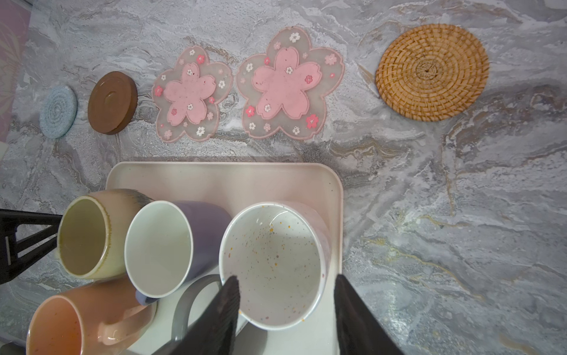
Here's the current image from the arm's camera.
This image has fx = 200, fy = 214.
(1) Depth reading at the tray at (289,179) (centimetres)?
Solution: 25.5
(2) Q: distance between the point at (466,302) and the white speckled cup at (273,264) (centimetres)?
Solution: 19.6
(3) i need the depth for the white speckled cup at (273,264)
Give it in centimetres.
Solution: 24.0
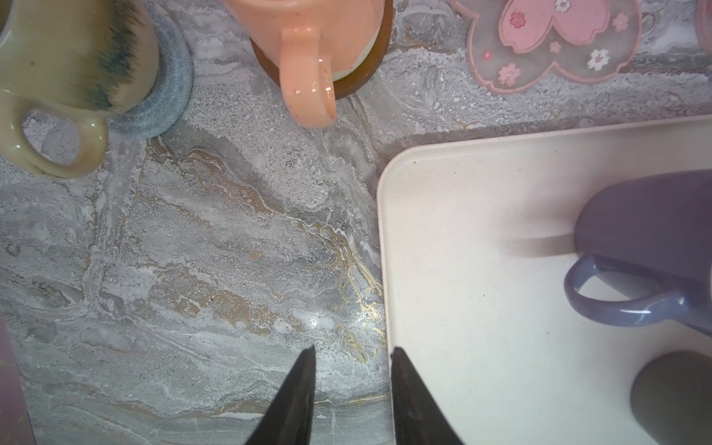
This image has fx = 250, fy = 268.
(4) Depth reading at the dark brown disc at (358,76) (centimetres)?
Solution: 18.7
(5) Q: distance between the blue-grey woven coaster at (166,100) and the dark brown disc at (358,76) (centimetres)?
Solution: 15.8
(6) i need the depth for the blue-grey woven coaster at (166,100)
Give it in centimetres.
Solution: 20.4
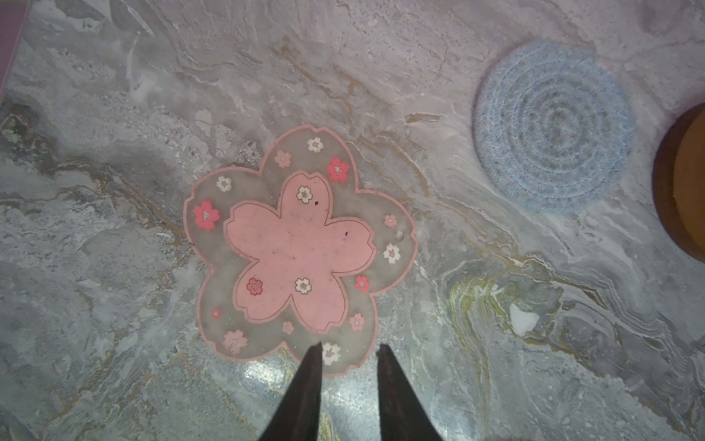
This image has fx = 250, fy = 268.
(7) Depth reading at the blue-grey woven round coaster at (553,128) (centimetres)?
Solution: 16.8
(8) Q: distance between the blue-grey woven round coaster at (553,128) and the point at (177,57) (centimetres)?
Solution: 25.9
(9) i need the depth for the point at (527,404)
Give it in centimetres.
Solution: 16.9
